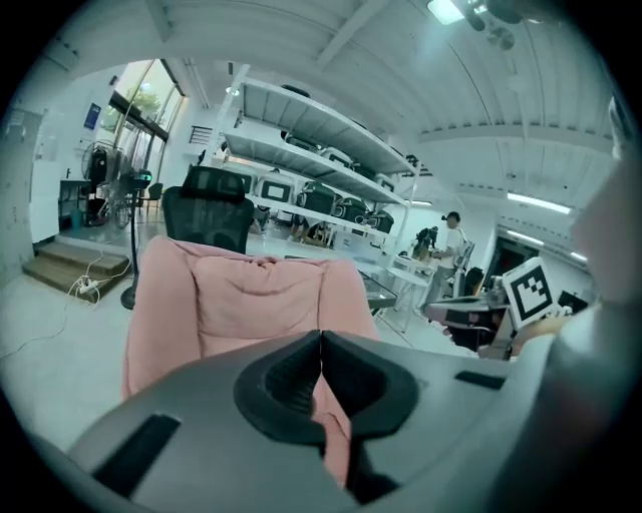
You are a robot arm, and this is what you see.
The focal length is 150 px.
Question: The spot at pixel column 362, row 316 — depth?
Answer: approximately 45.6 centimeters

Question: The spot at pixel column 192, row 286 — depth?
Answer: approximately 30.5 centimeters

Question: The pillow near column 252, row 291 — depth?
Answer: approximately 37.2 centimeters

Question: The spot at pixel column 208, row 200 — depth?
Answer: approximately 72.2 centimeters

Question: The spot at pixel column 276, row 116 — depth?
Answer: approximately 114.2 centimeters

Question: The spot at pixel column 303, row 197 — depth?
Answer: approximately 131.0 centimeters

